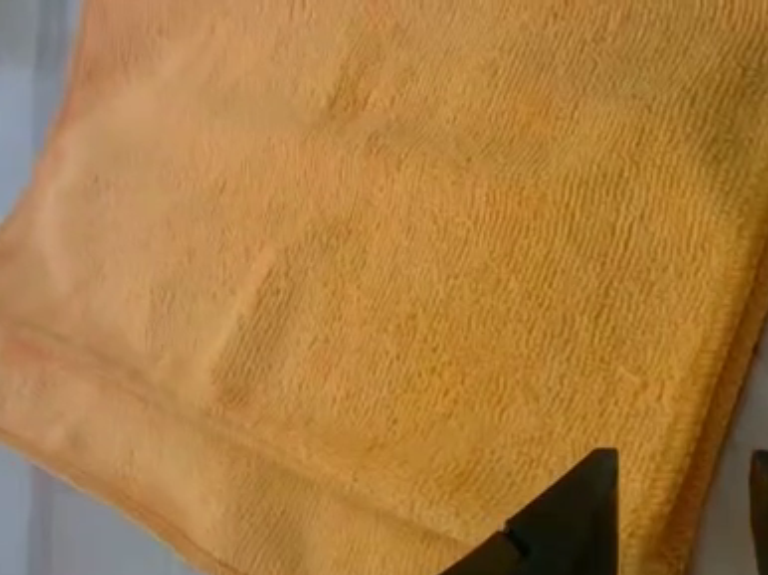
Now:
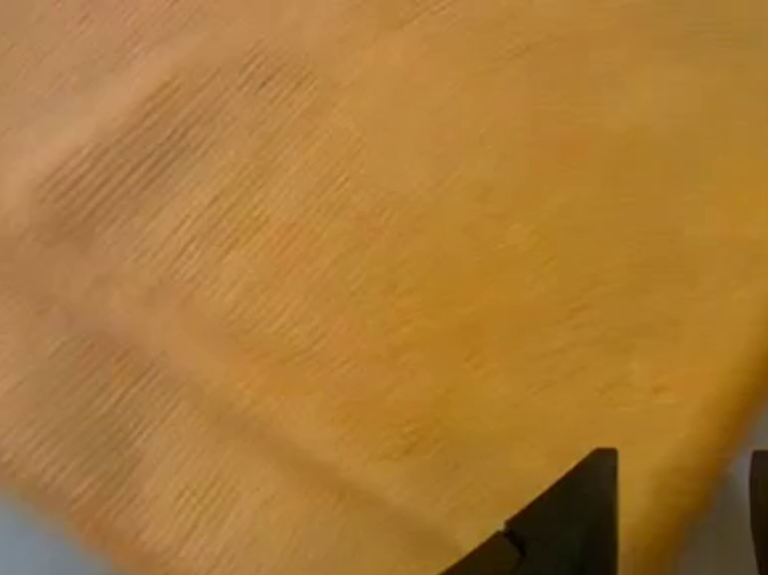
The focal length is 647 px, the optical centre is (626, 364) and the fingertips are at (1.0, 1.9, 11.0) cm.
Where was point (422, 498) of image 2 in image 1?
[467, 528]
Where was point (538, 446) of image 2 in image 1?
[551, 464]
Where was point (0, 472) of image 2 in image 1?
[230, 570]
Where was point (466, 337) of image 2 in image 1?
[486, 389]
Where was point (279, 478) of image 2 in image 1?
[386, 536]
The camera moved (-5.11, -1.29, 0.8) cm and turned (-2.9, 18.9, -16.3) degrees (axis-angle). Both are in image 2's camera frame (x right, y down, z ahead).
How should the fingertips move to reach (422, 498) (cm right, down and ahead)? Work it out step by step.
Same point in image 1: (467, 528)
Lens distortion: small
Corrected for the turn = (467, 528) rotated by (2.9, -18.9, 16.3) degrees = (172, 425)
Disparity in x = 172 - 422 = -250 px
Pixels from centre = 172 - 626 = -454 px
Depth = (focal length * move right - pixels from centre * move ahead) / disparity = (647 * (-5.11) - (-454) * 0.8) / (-250) = (-3306.17 - (-363.2)) / (-250) = -2942.97 / (-250) = 11.8 cm
Right of the camera = (x - centre x) * depth / focal length = (422 - 626) * 11.8 / 647 = -3.7 cm
Down from the camera = (y - centre y) * depth / focal length = (498 - 364) * 11.8 / 647 = 2.4 cm
From the fingertips = (right, down, depth) - fingertips = (-3.7, 2.4, 11.8) - (1.0, 1.9, 11.0) = (-4.7, 0.5, 0.8) cm
Between the fingers? maybe
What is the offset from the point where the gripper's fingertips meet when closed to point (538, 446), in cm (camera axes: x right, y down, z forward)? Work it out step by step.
Same point in image 1: (551, 464)
Lens distortion: small
Corrected for the turn = (551, 464) rotated by (2.9, -18.9, 16.3) degrees = (297, 380)
Disparity in x = 297 - 538 = -241 px
Pixels from centre = 297 - 626 = -329 px
Depth = (focal length * move right - pixels from centre * move ahead) / disparity = (647 * (-5.11) - (-329) * 0.8) / (-241) = (-3306.17 - (-263.2)) / (-241) = -3042.97 / (-241) = 12.6 cm
Right of the camera = (x - centre x) * depth / focal length = (538 - 626) * 12.6 / 647 = -1.7 cm
Down from the camera = (y - centre y) * depth / focal length = (446 - 364) * 12.6 / 647 = 1.6 cm
From the fingertips = (right, down, depth) - fingertips = (-1.7, 1.6, 12.6) - (1.0, 1.9, 11.0) = (-2.7, -0.3, 1.6) cm
Between the fingers? no
